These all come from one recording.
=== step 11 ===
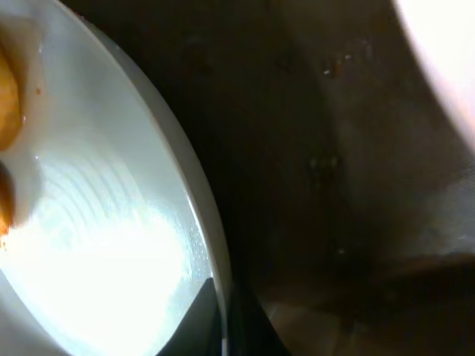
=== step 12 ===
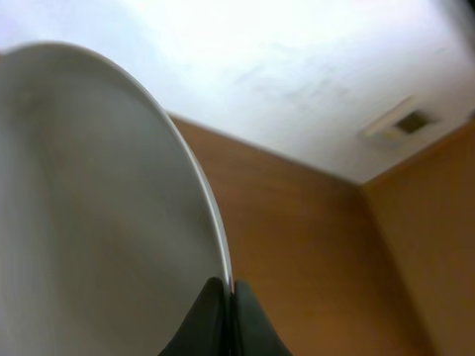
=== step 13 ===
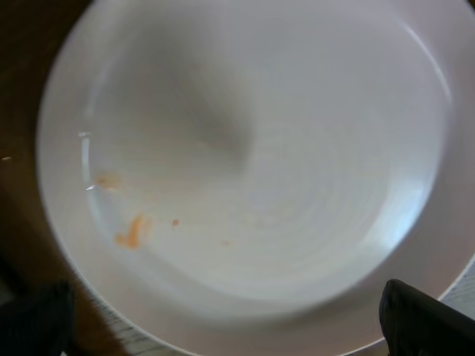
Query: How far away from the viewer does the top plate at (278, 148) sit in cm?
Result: 15.2
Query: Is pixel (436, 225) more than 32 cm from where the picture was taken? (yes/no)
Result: No.
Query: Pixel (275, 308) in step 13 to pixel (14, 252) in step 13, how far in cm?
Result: 15.3
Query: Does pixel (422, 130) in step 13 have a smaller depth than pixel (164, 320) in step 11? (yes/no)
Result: No.
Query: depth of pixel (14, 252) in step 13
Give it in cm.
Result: 18.0
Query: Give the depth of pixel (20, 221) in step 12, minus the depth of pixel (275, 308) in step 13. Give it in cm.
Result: -4.0
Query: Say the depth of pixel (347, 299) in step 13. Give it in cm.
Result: 17.3
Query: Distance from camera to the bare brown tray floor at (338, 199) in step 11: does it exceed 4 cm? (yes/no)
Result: Yes.
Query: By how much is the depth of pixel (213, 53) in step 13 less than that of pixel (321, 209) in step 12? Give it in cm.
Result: 51.4
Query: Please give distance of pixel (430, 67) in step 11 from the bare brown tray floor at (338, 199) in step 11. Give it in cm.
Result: 3.5
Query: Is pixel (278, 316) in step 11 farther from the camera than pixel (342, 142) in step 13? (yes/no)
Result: No.
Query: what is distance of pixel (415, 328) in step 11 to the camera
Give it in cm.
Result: 8.4
